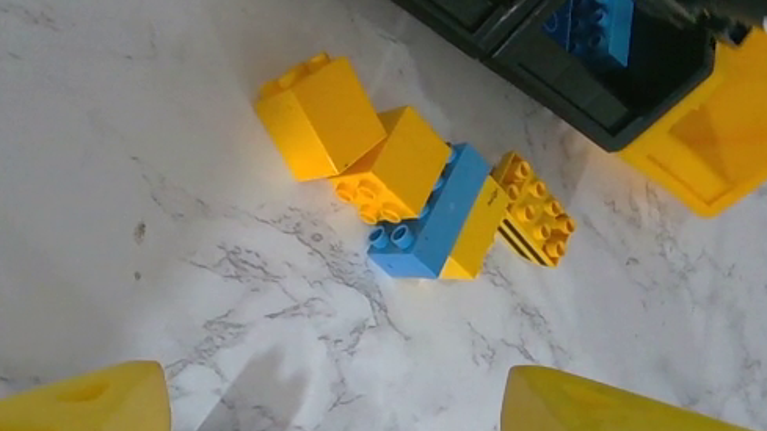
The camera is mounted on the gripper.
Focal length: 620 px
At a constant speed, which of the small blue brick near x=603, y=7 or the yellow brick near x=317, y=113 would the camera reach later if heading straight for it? the small blue brick
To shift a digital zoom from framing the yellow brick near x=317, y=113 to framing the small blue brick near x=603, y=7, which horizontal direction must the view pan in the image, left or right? right
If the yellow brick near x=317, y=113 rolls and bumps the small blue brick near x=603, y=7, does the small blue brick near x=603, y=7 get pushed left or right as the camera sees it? right
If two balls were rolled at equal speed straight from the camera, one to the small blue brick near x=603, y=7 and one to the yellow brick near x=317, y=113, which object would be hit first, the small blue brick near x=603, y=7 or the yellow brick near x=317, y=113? the yellow brick
